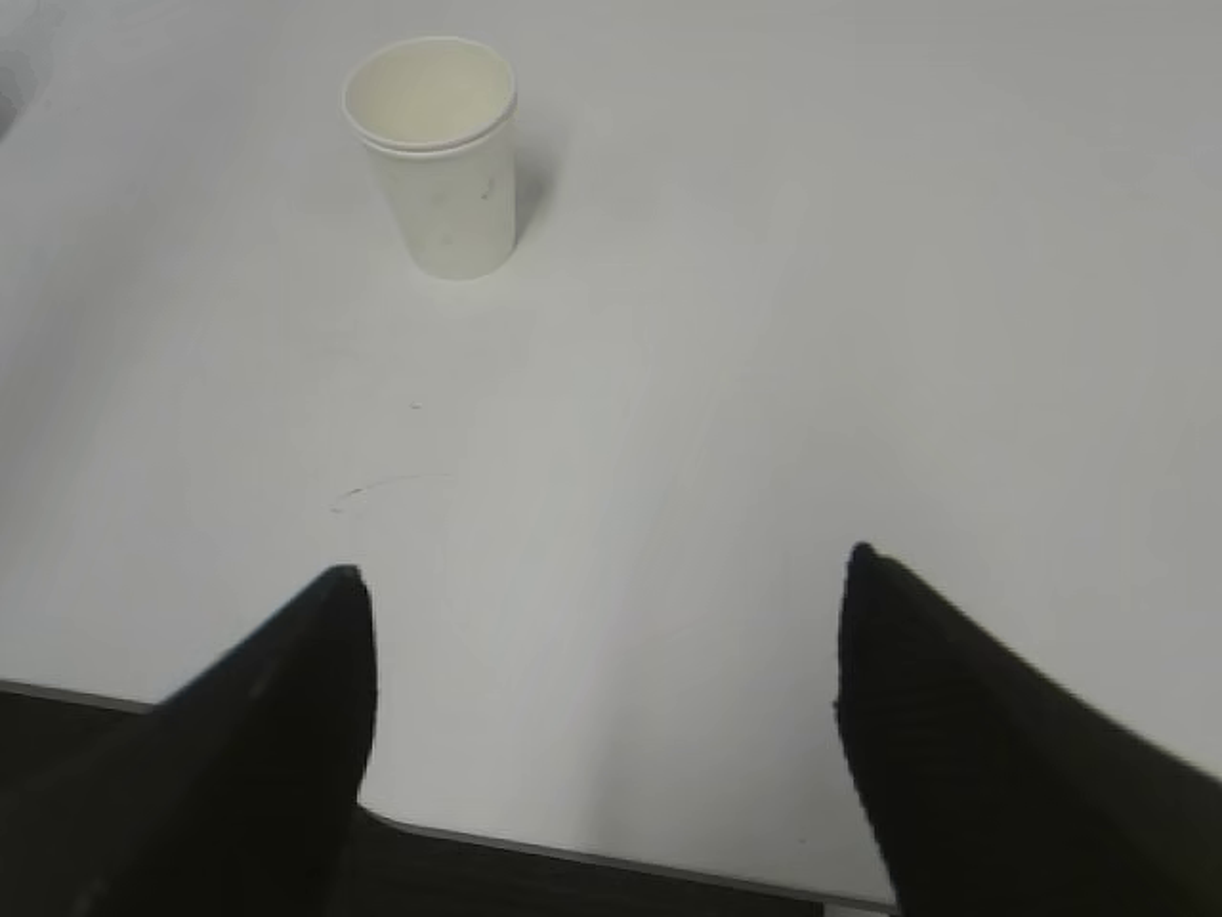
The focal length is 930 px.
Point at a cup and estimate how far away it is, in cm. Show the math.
Pixel: (438, 159)
Edges: (380, 186), (510, 125)
Size in pixels = √((510 − 380)² + (186 − 125)²) = 144 px
Actual size ≈ 6.2 cm
Depth = focal length × actual size / size in pixels = 930 × 6.2 / 144 = 40.0 cm
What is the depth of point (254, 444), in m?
0.404
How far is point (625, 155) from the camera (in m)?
0.508
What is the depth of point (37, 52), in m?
0.558
